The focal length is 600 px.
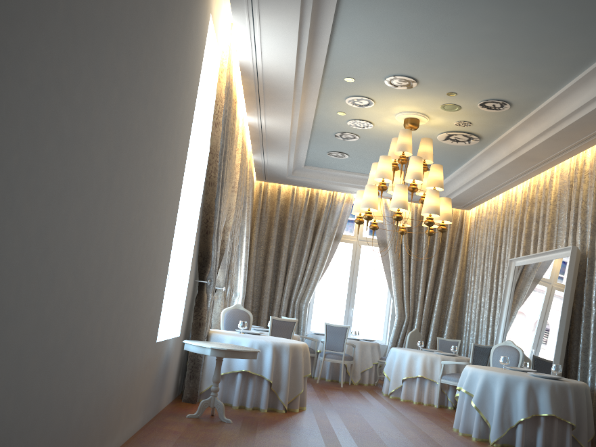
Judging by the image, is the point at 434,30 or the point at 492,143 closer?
the point at 434,30

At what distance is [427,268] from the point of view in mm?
13797

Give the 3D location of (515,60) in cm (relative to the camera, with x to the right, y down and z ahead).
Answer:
(244, -183, 674)

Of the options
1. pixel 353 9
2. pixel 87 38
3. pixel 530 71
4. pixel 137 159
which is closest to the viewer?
pixel 87 38

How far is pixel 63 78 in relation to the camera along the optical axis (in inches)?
104

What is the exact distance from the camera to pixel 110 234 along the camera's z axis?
3658 mm

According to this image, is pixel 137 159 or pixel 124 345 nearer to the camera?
pixel 137 159

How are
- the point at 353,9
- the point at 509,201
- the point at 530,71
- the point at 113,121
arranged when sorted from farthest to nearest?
the point at 509,201 > the point at 530,71 > the point at 353,9 > the point at 113,121

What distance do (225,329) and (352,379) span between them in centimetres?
368

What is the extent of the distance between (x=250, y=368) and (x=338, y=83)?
154 inches

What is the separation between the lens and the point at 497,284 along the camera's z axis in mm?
11645

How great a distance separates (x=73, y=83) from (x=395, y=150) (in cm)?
639

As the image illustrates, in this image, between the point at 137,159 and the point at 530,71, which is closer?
the point at 137,159

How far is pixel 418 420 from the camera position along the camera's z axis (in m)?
8.01

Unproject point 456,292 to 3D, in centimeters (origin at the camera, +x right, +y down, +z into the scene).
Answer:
(357, 155, 1346)

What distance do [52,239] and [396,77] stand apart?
18.7 ft

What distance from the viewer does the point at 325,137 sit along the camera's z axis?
10608 mm

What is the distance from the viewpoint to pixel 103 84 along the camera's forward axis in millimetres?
3159

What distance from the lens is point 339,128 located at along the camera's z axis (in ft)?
32.8

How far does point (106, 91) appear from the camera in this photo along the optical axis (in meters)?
3.23

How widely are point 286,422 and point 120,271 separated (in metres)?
3.38

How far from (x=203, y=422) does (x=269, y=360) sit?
1376mm

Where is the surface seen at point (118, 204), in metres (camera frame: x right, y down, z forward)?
(-1.11, -0.12, 3.73)
